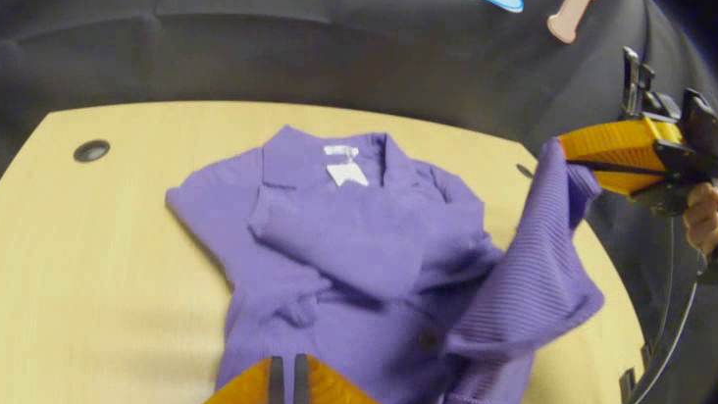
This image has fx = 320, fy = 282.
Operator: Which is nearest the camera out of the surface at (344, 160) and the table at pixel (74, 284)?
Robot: Going with the table at pixel (74, 284).
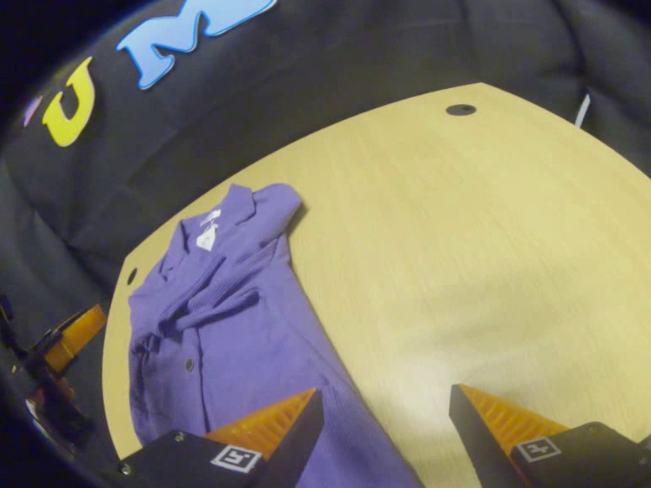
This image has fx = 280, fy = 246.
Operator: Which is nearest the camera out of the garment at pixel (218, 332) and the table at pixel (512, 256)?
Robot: Going with the table.
